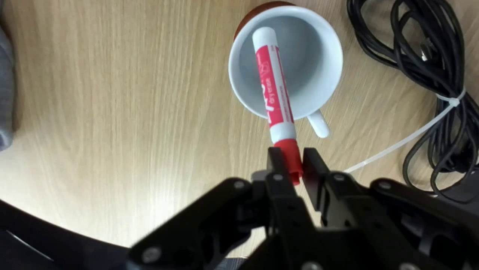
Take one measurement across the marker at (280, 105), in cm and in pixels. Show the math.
Physical size: about 1.7 cm
Endpoints: (266, 108), (290, 104)
Size in the image = sqrt((290 - 266)^2 + (108 - 104)^2) = 24 px
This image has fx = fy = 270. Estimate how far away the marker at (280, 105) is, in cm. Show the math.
Distance from the camera = focal length * physical size / size in the image = 270 * 1.7 / 24 = 19.1 cm
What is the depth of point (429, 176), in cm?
38.2
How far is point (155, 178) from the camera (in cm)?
39.8
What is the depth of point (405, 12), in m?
0.251
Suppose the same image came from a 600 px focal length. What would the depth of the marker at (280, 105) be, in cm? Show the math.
Distance from the camera = focal length * physical size / size in the image = 600 * 1.7 / 24 = 42.5 cm
